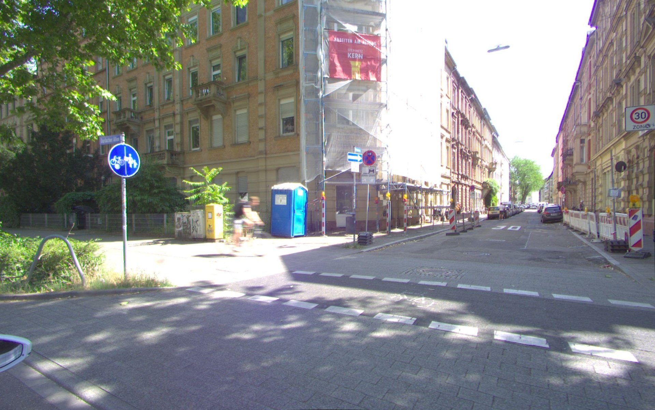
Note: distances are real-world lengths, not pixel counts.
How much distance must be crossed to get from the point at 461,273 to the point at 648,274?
150 inches

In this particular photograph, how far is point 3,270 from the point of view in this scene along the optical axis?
6210 millimetres

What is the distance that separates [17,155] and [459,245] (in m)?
27.0

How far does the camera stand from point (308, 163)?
17.6 meters

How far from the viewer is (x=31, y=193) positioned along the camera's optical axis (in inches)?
859

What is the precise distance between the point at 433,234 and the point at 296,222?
867cm

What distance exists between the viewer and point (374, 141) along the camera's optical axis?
1804 centimetres

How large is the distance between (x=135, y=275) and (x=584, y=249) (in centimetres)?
1384

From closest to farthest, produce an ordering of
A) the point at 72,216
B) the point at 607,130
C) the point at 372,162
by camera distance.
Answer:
1. the point at 372,162
2. the point at 72,216
3. the point at 607,130

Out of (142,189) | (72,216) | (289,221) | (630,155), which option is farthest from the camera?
(72,216)

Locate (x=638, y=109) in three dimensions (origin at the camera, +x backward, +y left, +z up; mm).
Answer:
(-8111, -7521, 2371)

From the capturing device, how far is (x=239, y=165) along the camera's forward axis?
2071 centimetres

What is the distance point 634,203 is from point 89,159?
36357 mm

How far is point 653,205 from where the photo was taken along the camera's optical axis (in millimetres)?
14568

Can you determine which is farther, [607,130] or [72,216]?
[607,130]

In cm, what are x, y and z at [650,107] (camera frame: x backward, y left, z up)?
(-802, -772, 239)

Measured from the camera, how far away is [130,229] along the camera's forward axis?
16362 mm

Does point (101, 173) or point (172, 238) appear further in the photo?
point (101, 173)

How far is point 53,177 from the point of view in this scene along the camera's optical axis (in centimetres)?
2219

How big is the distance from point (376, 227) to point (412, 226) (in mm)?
5446

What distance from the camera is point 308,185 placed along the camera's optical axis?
1769 cm

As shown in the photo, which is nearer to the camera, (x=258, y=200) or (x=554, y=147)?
(x=258, y=200)

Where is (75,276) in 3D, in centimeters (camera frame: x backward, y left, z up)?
(-621, 469, -116)
